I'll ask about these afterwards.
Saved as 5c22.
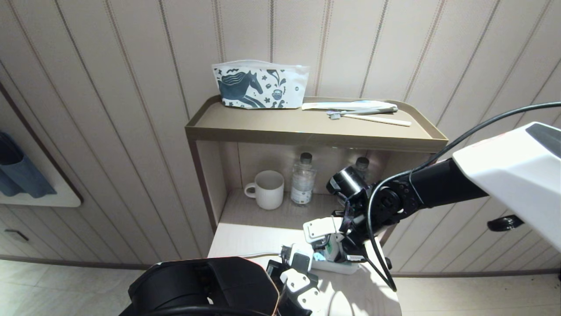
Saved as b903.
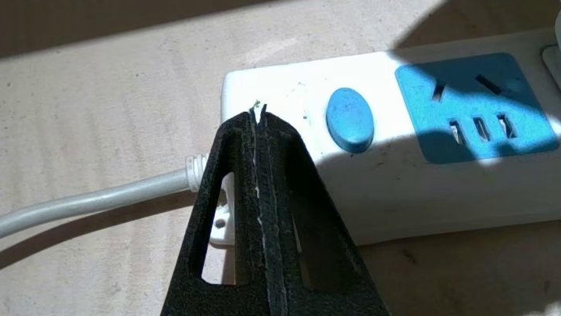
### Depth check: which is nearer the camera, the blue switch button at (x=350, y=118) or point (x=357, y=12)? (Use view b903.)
the blue switch button at (x=350, y=118)

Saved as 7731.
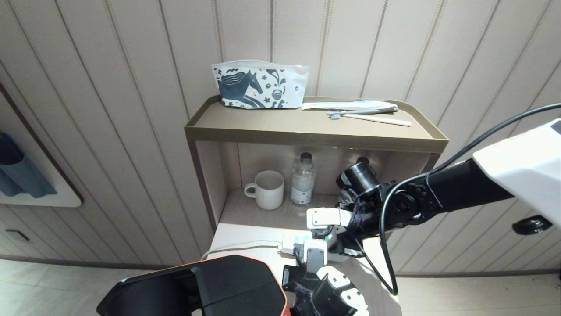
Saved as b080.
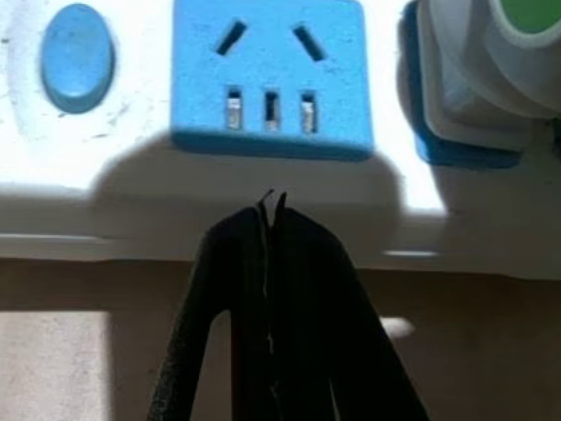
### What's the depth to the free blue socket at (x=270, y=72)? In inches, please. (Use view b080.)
5.3 inches

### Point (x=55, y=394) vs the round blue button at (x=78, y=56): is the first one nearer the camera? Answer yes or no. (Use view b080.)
no

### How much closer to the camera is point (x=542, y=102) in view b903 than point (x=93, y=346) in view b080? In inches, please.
1.2 inches

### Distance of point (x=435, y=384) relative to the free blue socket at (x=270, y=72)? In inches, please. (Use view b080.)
3.0 inches

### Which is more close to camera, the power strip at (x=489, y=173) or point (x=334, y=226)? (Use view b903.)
point (x=334, y=226)

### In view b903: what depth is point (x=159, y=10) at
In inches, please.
8.3 inches

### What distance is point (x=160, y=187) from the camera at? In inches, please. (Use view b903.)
6.3 inches

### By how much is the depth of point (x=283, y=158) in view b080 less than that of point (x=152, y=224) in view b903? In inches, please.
1.0 inches

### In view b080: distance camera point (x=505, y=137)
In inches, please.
5.6 inches

